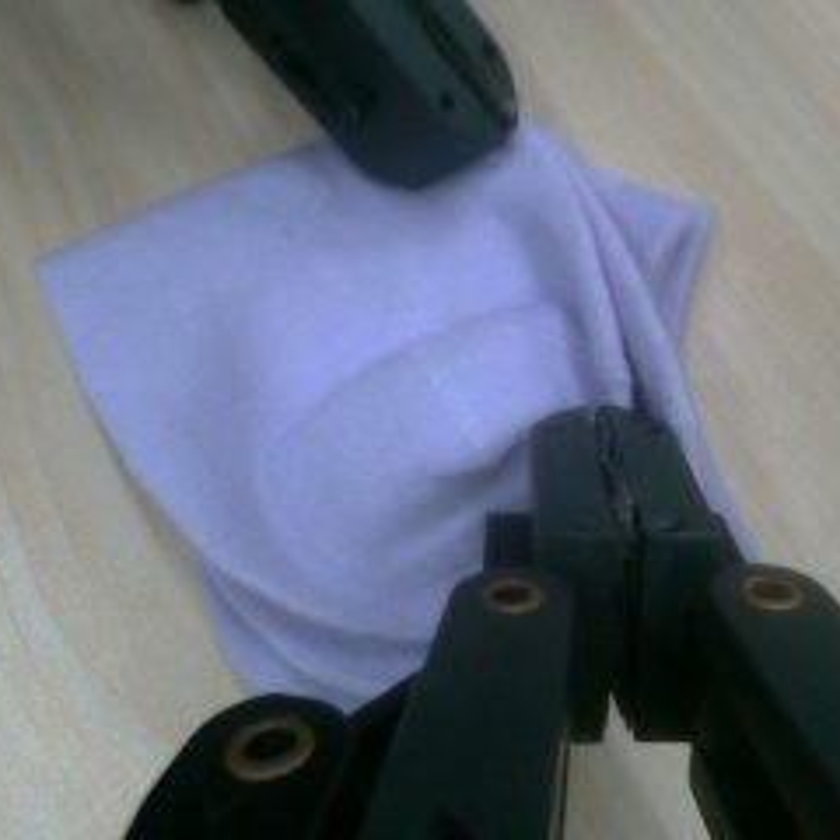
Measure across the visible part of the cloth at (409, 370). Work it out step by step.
True size ~ 10.2 cm
Endpoints: (161, 503), (704, 213)
Size in the image = sqrt((704 - 161)**2 + (503 - 213)**2) = 616 px
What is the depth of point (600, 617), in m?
0.07
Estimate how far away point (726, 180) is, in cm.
14.3
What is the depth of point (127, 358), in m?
0.11
